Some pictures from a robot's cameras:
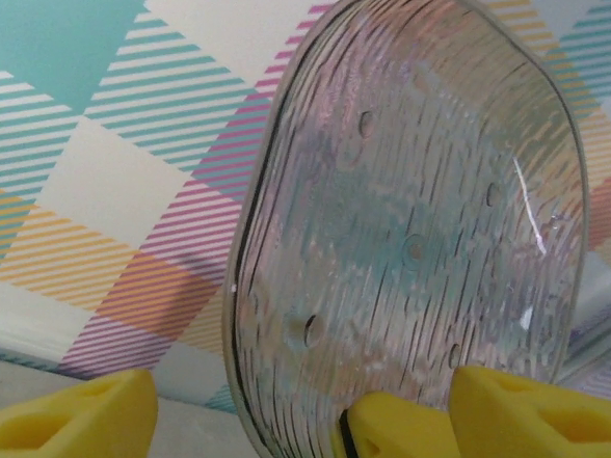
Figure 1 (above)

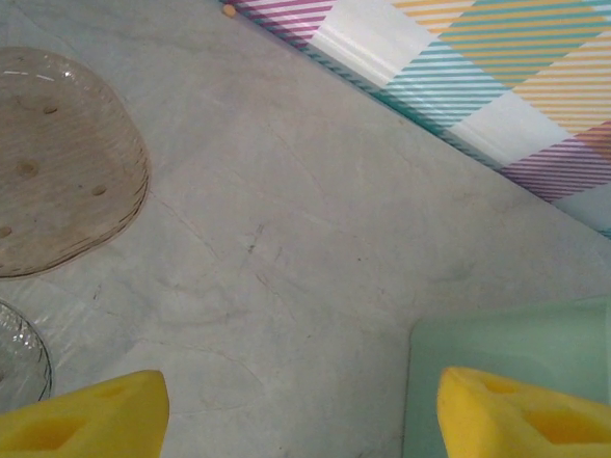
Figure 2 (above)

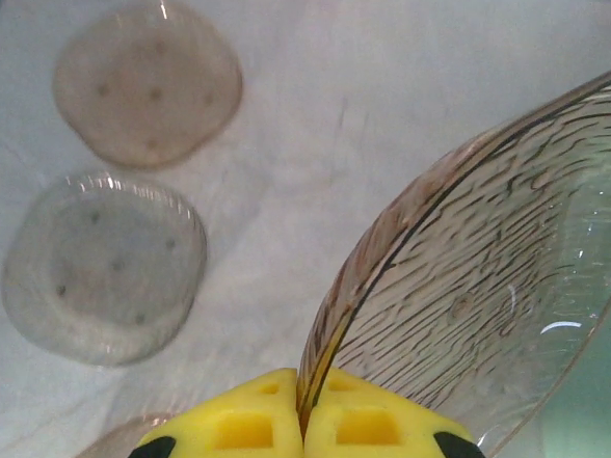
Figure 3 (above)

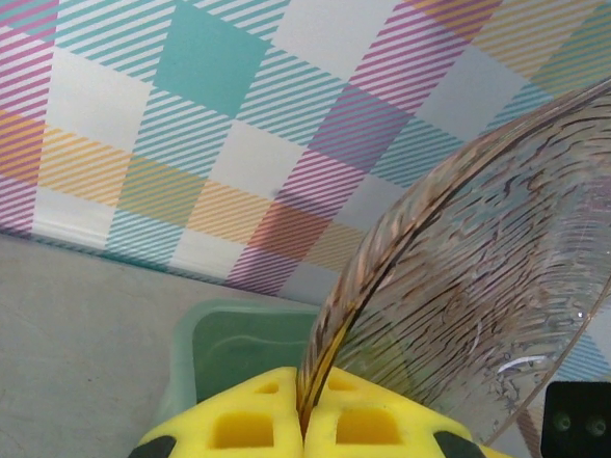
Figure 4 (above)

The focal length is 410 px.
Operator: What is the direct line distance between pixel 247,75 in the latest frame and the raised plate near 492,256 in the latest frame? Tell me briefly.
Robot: Roughly 13.2 inches in a straight line.
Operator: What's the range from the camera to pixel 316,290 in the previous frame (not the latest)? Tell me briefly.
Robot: Somewhere near 13.1 inches.
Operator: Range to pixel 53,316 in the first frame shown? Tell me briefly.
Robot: 14.9 inches from the camera.
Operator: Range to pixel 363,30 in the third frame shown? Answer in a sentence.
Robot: Its depth is about 15.2 inches.
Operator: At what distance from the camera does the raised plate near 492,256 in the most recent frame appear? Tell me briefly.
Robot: About 5.2 inches from the camera.
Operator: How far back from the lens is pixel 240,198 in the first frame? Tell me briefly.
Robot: Roughly 13.9 inches from the viewpoint.
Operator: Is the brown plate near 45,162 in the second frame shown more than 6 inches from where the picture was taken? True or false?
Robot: true
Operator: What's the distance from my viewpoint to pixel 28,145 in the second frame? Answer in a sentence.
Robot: Its depth is about 10.7 inches.
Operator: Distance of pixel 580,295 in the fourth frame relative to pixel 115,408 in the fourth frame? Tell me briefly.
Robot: Best guess: 17.1 inches.
